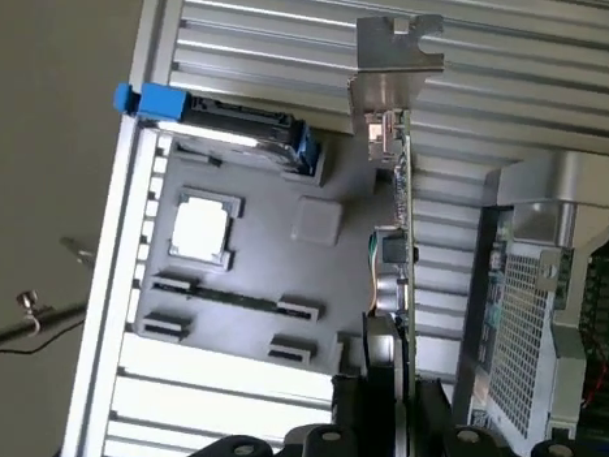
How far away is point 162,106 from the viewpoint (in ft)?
1.014

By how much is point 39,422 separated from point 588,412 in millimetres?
1392

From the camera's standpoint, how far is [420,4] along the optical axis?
454 mm

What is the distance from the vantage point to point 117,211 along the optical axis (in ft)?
1.567

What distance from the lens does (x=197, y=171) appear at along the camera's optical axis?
463mm

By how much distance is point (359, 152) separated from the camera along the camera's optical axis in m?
0.454

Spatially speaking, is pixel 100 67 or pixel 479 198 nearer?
pixel 479 198

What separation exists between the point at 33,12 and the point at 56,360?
92.2cm

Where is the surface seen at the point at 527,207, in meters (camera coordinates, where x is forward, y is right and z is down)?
(0.359, 0.162, -0.015)

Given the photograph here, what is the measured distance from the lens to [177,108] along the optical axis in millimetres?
309

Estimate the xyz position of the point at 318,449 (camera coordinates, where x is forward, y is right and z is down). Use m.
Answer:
(0.095, 0.003, 0.040)

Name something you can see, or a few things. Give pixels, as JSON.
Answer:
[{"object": "gpu", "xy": [396, 208]}]

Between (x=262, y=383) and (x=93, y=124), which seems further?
(x=93, y=124)

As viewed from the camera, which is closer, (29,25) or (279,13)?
(279,13)

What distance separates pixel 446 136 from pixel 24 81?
131.5cm

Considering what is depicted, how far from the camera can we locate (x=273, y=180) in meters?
0.458

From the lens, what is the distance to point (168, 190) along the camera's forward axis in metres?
0.465

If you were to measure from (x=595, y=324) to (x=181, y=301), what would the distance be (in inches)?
14.15
